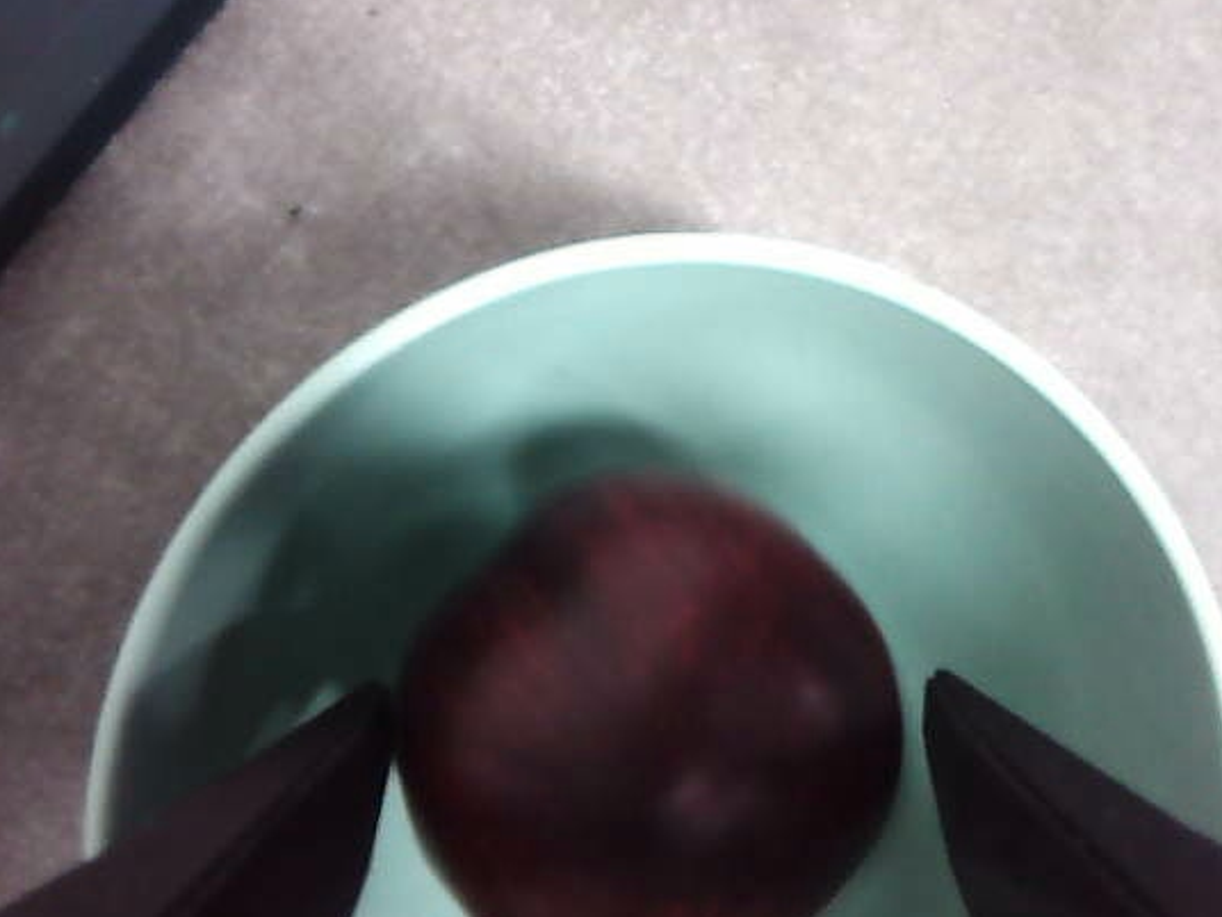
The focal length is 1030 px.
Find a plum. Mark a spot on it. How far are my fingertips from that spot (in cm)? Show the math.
Where the fingertips would meet: pixel (671, 706), depth ≈ 12.3 cm
Plum: pixel (660, 742), depth ≈ 9.8 cm
Ahead = object depth - fingertip depth = 9.8 - 12.3 = -2.5 cm
Right of the fingertips ≈ -0.1 cm
Down from the fingertips ≈ -0.3 cm
Straight-line distance = √(ahead² + right² + down²) = √((-2.5)² + (-0.1)² + (-0.3)²) = 2.5 cm
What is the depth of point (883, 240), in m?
0.177
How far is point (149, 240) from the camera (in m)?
0.157
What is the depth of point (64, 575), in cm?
15.2
